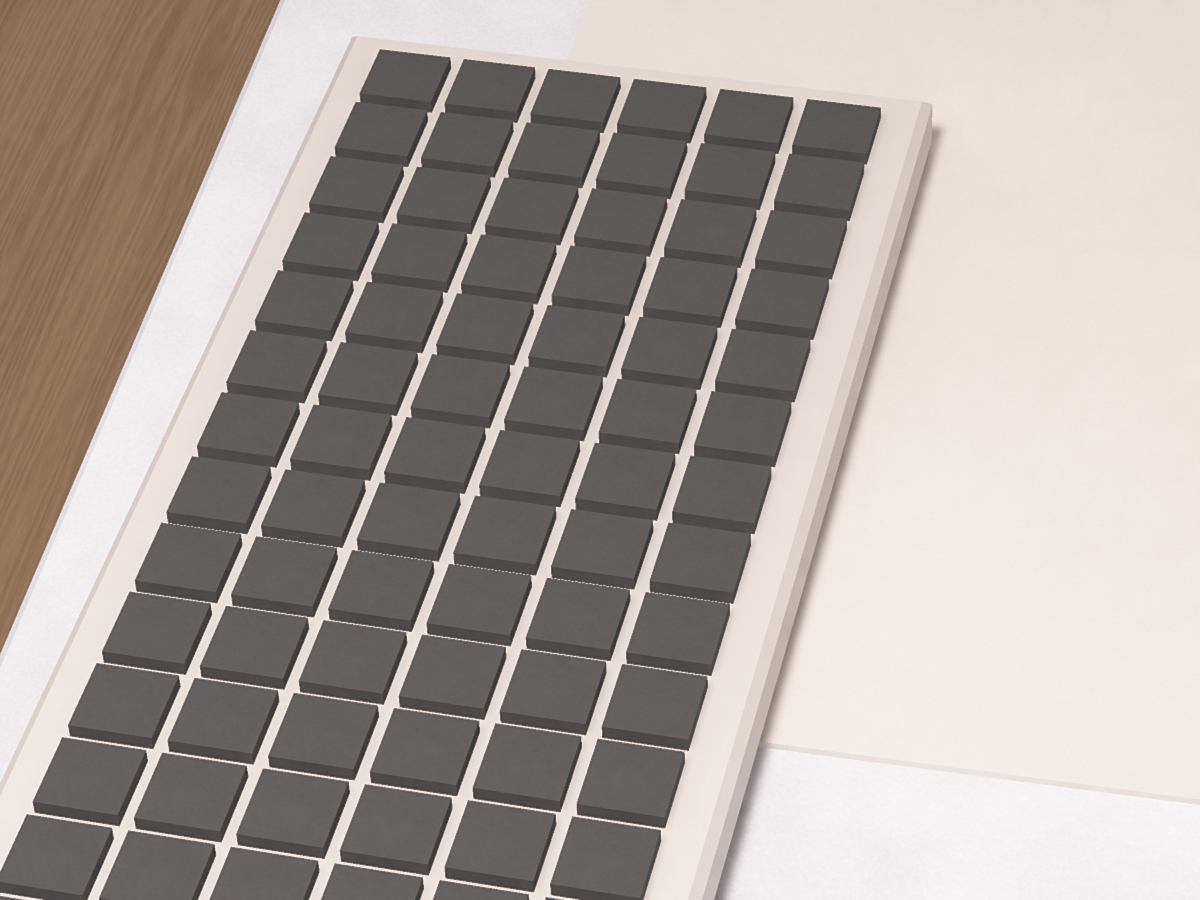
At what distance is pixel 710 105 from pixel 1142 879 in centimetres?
22.0

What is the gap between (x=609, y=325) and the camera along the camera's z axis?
0.79m

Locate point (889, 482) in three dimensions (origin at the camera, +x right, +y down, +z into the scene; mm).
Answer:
(57, 6, 776)

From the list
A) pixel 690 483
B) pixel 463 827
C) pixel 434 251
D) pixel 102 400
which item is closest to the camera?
pixel 463 827

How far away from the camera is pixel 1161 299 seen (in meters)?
0.81

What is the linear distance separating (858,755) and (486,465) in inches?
3.72

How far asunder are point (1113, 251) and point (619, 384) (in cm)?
11.9

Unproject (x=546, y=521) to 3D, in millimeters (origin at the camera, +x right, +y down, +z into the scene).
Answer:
(-10, 14, 747)

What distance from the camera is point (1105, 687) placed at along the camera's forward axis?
2.406ft

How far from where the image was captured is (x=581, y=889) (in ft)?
2.23

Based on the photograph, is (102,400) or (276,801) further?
(102,400)

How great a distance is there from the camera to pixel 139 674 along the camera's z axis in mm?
722

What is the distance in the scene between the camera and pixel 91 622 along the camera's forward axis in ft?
2.42

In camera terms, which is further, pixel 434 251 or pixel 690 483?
pixel 434 251

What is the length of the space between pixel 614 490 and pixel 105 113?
1.35m

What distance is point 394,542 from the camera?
2.443 feet

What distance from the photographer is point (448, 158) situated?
0.83 m
